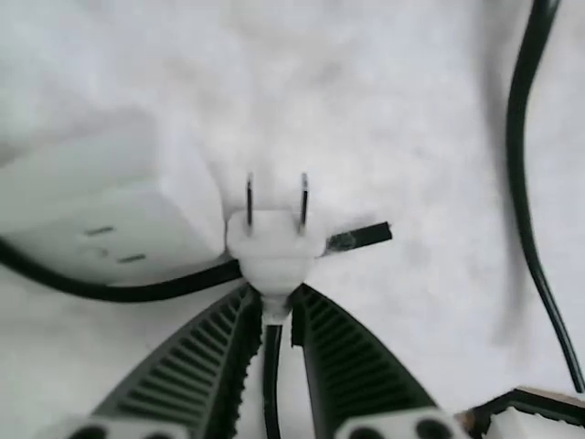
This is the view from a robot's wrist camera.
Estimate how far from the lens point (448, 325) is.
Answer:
~152 millimetres.
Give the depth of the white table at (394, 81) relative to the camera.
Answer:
~104 millimetres.
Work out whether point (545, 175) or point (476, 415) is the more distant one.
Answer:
Point (476, 415).
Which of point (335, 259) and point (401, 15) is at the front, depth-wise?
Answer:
Point (401, 15).
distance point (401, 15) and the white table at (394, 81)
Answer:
~15 millimetres.
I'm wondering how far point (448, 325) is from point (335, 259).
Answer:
~55 millimetres.
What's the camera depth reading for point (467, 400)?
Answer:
~174 millimetres.
